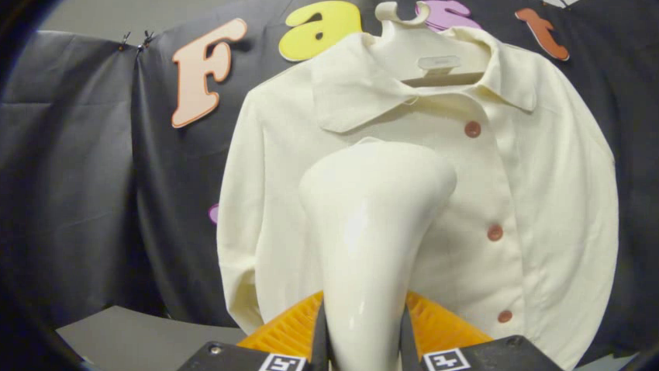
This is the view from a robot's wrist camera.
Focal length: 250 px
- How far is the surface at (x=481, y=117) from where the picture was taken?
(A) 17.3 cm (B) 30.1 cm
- A
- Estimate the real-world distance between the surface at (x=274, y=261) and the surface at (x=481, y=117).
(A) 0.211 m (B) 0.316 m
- A
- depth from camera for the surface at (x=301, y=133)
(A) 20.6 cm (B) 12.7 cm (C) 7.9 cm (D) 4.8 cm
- A
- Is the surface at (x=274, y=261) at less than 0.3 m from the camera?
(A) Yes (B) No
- A
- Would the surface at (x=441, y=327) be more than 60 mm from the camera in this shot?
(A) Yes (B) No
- A
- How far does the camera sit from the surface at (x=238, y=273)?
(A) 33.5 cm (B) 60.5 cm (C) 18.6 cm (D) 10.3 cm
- C
